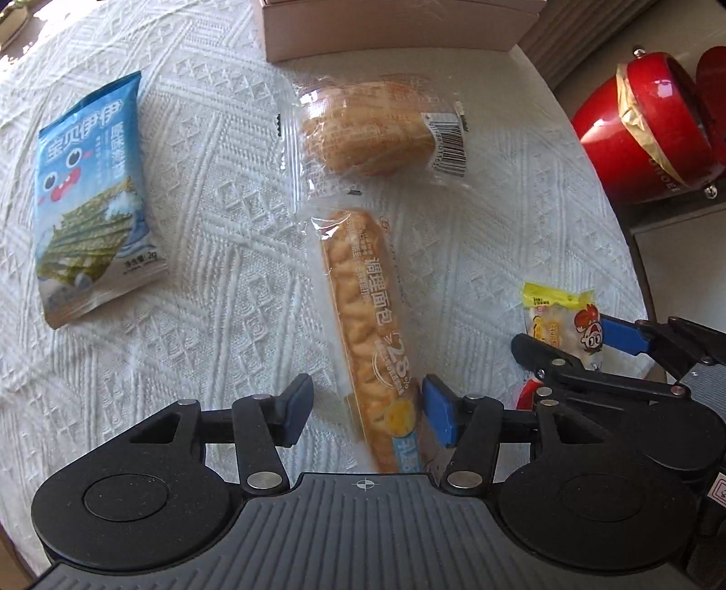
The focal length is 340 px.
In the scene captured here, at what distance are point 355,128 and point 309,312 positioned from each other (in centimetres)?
9.1

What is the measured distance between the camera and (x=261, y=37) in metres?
0.16

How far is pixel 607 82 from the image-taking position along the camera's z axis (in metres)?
0.40

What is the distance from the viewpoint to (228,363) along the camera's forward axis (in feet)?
0.52

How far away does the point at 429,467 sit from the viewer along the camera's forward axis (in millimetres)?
172

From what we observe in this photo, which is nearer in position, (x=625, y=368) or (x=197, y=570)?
(x=197, y=570)

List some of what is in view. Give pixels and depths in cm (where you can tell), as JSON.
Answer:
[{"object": "blue seaweed packet", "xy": [91, 199], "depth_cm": 13.2}, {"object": "wrapped bun", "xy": [367, 132], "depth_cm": 14.1}, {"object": "clear wrapper", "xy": [363, 317]}]

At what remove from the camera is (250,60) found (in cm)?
16.9

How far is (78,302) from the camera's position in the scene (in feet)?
0.44

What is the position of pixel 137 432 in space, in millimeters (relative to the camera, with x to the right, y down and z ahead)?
(-61, 35, 71)

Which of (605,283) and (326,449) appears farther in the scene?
(605,283)

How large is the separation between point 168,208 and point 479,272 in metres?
0.18

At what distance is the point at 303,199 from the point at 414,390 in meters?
0.11

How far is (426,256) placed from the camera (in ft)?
0.59

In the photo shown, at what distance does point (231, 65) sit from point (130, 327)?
0.559 feet

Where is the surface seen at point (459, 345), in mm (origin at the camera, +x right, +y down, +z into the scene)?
(53, 24, 181)

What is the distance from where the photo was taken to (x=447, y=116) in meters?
0.15

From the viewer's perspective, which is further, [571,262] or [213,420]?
[571,262]
